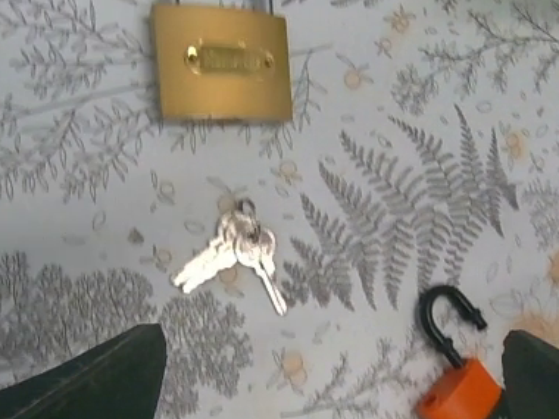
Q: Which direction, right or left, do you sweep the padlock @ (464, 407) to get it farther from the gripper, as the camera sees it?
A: right
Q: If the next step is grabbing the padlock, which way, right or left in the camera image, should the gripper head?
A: right
